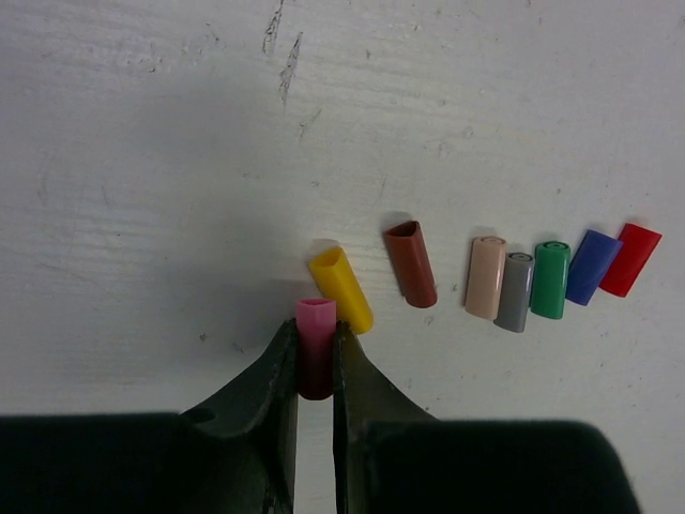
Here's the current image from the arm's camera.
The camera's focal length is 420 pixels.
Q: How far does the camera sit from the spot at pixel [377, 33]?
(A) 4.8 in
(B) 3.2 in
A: A
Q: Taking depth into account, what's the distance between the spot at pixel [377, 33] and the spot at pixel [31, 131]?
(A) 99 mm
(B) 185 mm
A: A
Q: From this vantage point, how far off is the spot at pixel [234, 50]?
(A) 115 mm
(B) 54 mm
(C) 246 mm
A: A
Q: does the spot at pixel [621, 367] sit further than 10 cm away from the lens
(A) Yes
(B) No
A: A
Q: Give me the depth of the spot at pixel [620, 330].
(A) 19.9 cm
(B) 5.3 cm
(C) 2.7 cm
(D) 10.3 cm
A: A
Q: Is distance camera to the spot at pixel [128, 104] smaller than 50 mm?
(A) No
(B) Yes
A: A
